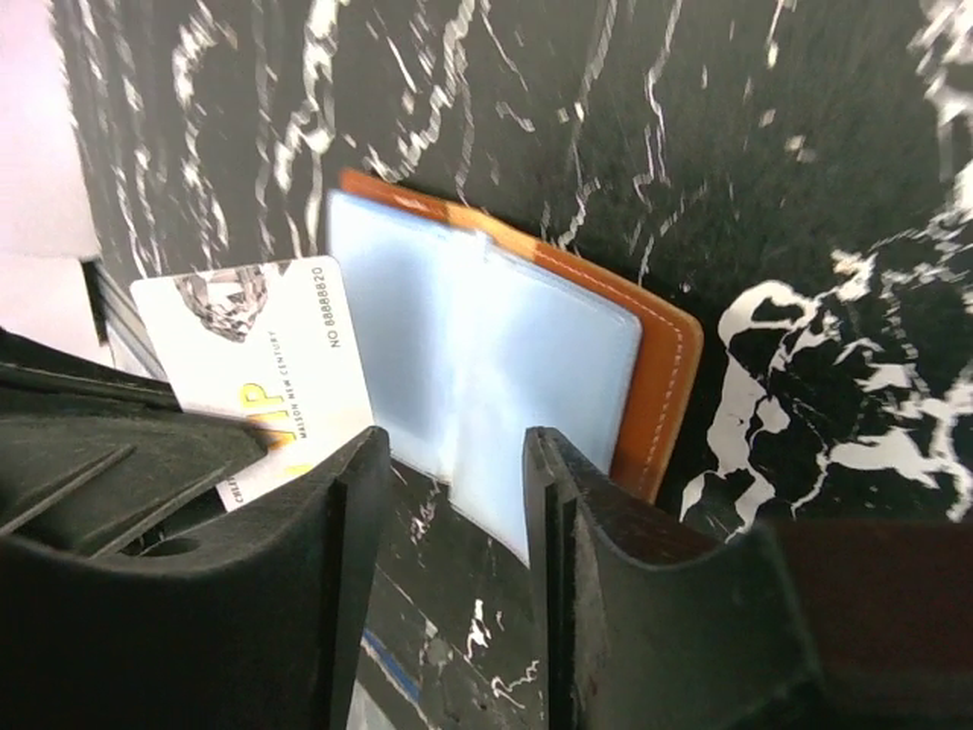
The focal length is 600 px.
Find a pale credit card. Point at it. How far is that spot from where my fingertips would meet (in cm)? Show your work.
Where the fingertips would meet: at (455, 438), depth ≈ 14.9 cm
Pale credit card: at (254, 345), depth ≈ 16.5 cm
Ahead = object depth - fingertip depth = 16.5 - 14.9 = 1.6 cm
Right of the fingertips ≈ -5.6 cm
Down from the fingertips ≈ -2.4 cm
Total distance = sqrt(ahead^2 + right^2 + down^2) = sqrt(1.6^2 + (-5.6)^2 + (-2.4)^2) = 6.3 cm
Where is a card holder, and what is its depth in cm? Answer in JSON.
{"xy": [484, 349], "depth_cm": 18.1}
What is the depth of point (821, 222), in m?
0.120
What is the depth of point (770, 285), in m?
0.130
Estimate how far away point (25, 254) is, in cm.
54.1
